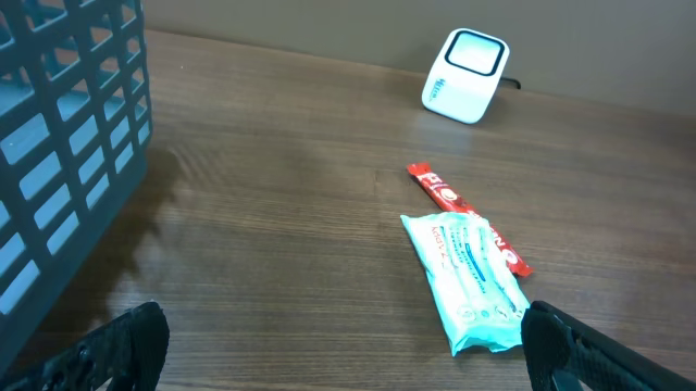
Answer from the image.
How do I reposition the tool tip sideways and up or down so it's aimed at the grey basket seen at (76, 113)? -> left: 14.8 centimeters, up: 2.9 centimeters
Is the target, the red stick pack seen at (443, 194), left or right of where the fingers are? -> right
How far left or right should I steer the arm to line up with the pale blue packet seen at (482, 303)? -> right: 9.6 centimeters
I need the approach-axis distance from the fingertips to the red stick pack seen at (443, 194). -> 25.0 centimeters
